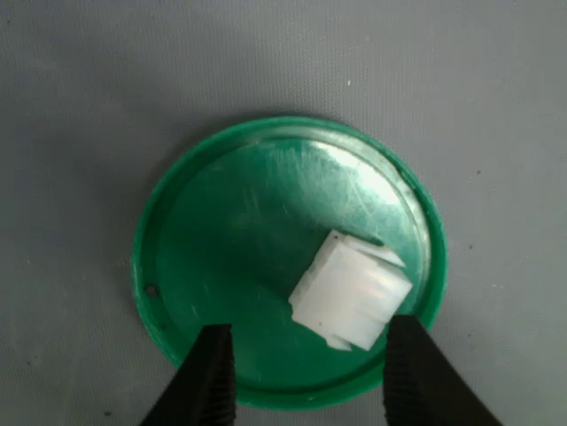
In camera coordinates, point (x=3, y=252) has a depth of 154 mm.
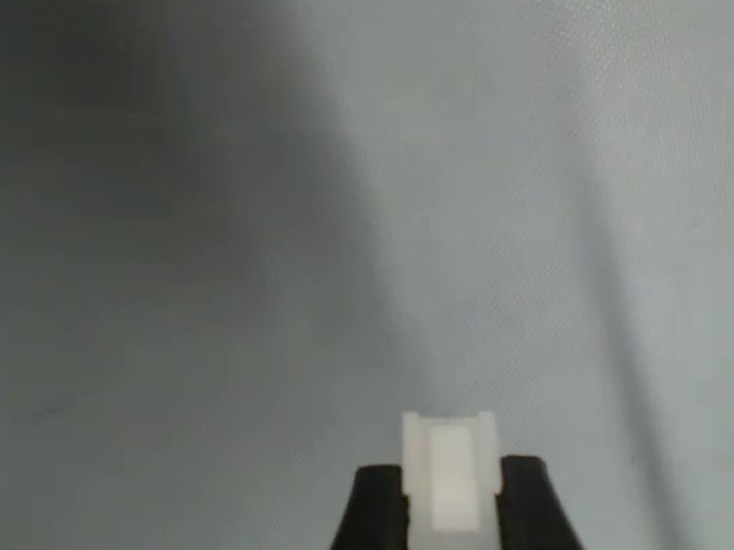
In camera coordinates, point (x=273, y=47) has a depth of 138 mm.
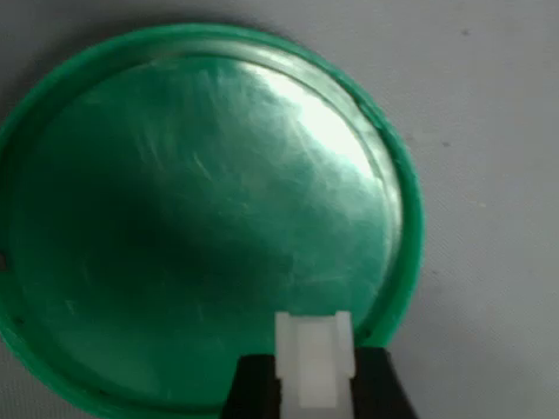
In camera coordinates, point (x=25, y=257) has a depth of 141 mm.
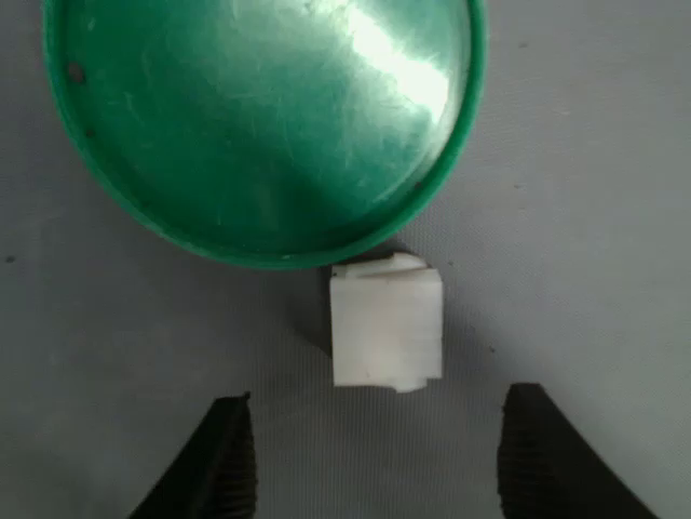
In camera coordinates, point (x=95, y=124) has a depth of 141 mm.
